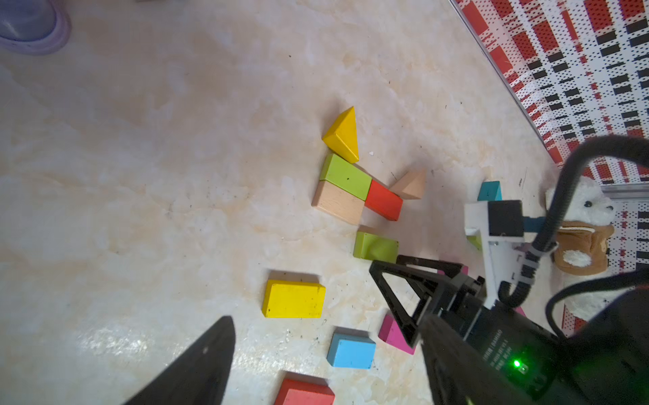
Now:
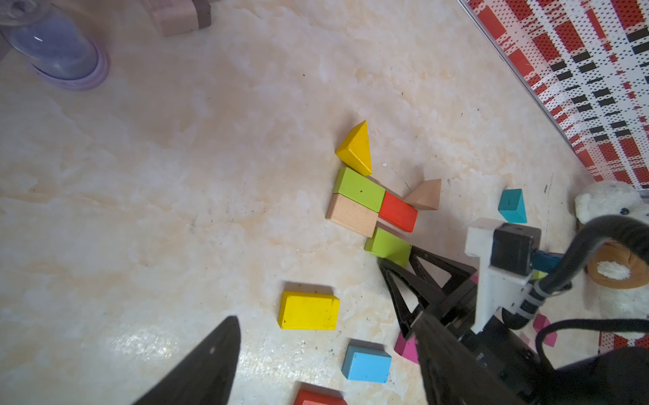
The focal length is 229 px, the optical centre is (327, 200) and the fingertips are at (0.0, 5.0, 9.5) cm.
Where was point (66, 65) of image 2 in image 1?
[18, 24]
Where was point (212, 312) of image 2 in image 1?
[192, 302]
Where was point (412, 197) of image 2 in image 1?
[397, 186]
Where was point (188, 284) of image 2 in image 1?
[165, 273]
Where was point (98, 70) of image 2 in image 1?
[57, 33]
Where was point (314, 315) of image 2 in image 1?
[299, 304]
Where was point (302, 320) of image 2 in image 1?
[287, 308]
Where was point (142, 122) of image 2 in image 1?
[111, 95]
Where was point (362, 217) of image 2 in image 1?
[349, 204]
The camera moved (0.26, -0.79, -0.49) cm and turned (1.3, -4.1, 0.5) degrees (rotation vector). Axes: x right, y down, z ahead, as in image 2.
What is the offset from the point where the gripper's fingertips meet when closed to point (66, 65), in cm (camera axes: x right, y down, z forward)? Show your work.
Match in image 1: (18, 24)
Lens distortion: small
Corrected for the turn = (18, 24) rotated by (-1.3, 4.1, -0.5) degrees = (63, 49)
Shift in y = 49 - 65 = -16 px
Pixels from centre = 49 - 200 = -151 px
Depth = (focal length * move down - pixels from centre * move ahead) / shift = (229 * (-0.79) - (-151) * (-0.49)) / (-16) = (-180.91 - 73.99) / (-16) = -254.9 / (-16) = 15.9 cm
Right of the camera ~ -18.2 cm
Down from the camera ~ -8.8 cm
Offset = (right, down, depth) - fingertips = (-18.2, -8.8, 15.9) - (0.0, 5.0, 9.5) = (-18.2, -13.8, 6.4) cm
Between the fingers? no
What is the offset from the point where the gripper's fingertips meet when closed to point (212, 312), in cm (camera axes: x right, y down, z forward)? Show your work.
Match in image 1: (192, 302)
Lens distortion: small
Corrected for the turn = (192, 302) rotated by (-1.3, 4.1, -0.5) degrees = (213, 305)
Shift in y = 305 - 312 = -7 px, too small to triangulate
Depth ~ 20.6 cm
Right of the camera ~ -10.4 cm
Down from the camera ~ 9.5 cm
Offset = (right, down, depth) - fingertips = (-10.4, 9.5, 20.6) - (0.0, 5.0, 9.5) = (-10.4, 4.5, 11.1) cm
Between the fingers? no
